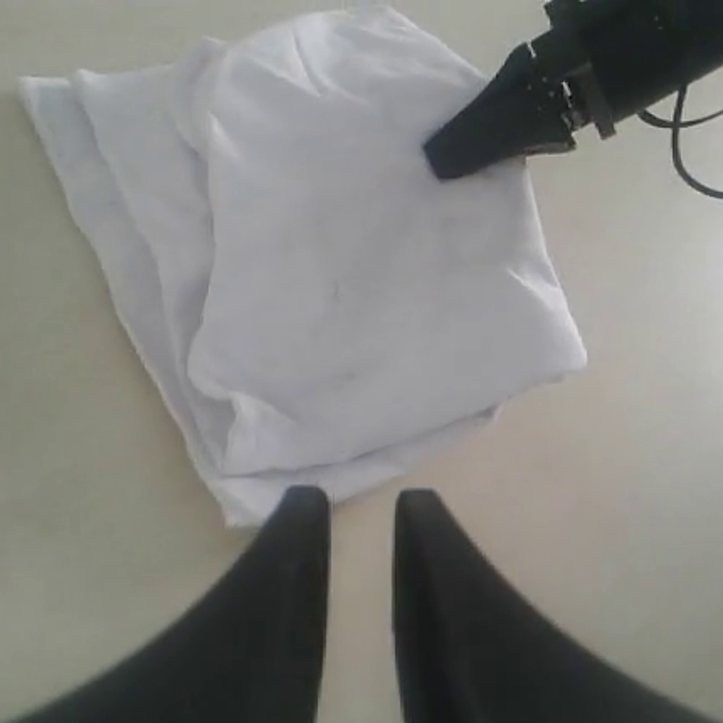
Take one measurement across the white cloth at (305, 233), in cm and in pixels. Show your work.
Real span ≈ 18.9 cm
Endpoints: (121, 319), (432, 174)
Span in the image = √((432 - 121)² + (319 - 174)²) = 343 px
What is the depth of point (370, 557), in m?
0.441
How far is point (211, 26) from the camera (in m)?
0.587
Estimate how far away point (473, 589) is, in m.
0.086
